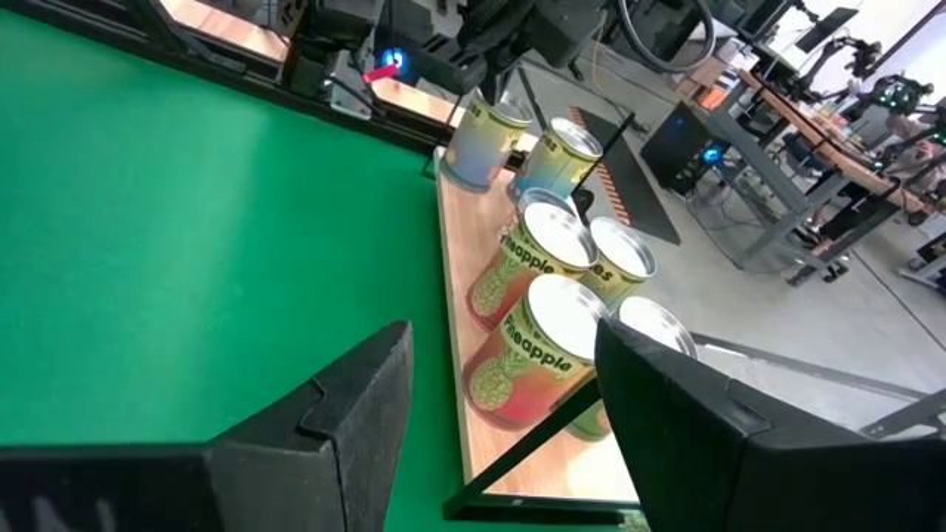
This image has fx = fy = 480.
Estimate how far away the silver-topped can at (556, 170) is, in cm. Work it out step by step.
Real size ≈ 5.8 cm
Opposite edges: (531, 153), (575, 183)
Size in the image = √((575 - 531)² + (183 - 153)²) = 53 px
Distance = focal length × real size / size in the image = 480 × 5.8 / 53 = 52.5 cm
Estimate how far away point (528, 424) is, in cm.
33.7
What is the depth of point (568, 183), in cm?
53.4
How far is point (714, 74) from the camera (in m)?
4.02
